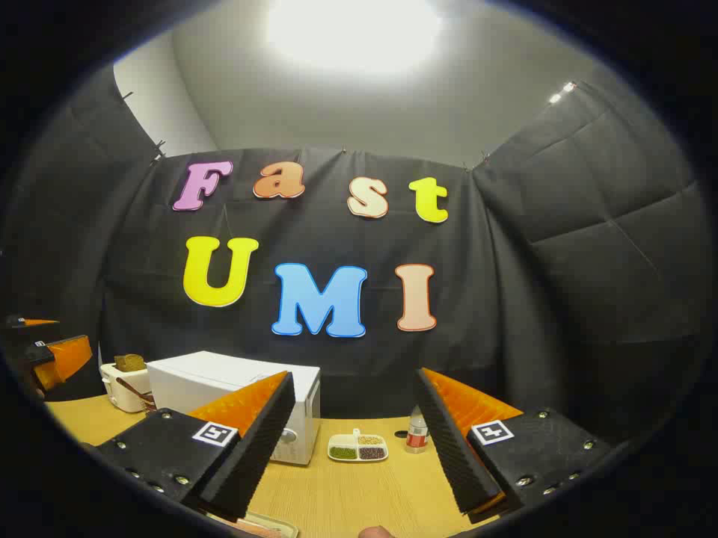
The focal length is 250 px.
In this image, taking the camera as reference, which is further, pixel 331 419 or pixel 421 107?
pixel 421 107

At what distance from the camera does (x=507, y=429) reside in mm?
59

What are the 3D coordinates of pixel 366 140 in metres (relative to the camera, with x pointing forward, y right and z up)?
(2.261, 0.091, 1.579)

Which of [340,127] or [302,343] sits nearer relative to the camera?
[302,343]

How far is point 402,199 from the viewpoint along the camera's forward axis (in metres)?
1.046

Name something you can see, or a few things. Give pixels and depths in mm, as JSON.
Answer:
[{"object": "divided dish", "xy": [357, 447], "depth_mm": 474}, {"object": "small bottle", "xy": [418, 433], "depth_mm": 449}]

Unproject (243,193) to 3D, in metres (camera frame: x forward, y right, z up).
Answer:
(0.961, -0.527, 0.395)

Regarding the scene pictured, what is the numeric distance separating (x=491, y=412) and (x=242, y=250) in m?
0.972

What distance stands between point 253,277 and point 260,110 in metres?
2.179

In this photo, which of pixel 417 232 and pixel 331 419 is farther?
pixel 417 232

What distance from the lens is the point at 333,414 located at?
2.447ft

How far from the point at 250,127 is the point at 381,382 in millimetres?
2841

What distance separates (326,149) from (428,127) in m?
1.527

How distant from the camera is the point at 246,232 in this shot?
90.6cm

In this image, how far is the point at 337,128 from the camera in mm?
2114

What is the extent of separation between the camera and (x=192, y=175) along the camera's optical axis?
94.9 centimetres

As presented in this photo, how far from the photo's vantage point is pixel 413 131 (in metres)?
2.067

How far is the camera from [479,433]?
0.204 ft
